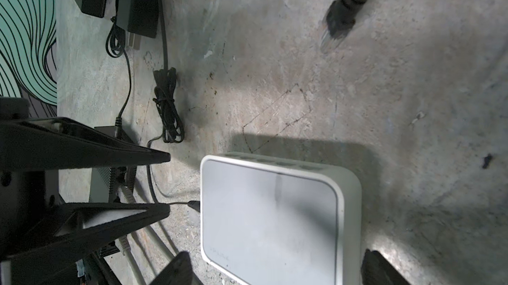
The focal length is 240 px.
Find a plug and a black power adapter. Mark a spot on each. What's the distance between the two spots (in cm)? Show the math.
Plug: at (332, 31), depth ≈ 10.7 cm
Black power adapter: at (138, 5), depth ≈ 21.6 cm
Difference across the image ≈ 16.6 cm
Depth difference = 21.6 - 10.7 = 10.9 cm
Total distance = sqrt(difference across the image^2 + depth difference^2) = sqrt(16.6^2 + 10.9^2) = 19.9 cm
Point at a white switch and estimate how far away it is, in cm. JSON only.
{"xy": [272, 231], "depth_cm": 12.2}
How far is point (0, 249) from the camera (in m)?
0.12
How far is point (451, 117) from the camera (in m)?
0.09
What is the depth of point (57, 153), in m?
0.12
